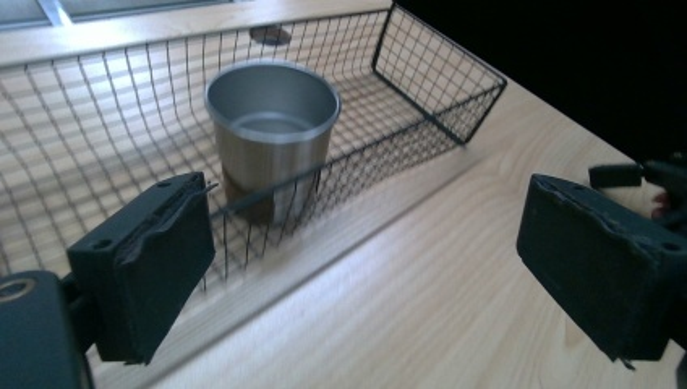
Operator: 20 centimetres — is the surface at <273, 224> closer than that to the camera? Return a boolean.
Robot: False
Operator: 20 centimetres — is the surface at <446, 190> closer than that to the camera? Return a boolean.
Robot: False
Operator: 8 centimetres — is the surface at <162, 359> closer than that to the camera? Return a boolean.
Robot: False
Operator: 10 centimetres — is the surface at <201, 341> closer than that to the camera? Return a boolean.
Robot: False
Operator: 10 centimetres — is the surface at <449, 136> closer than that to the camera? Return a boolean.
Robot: False
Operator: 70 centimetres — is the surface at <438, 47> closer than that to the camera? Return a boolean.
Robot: True
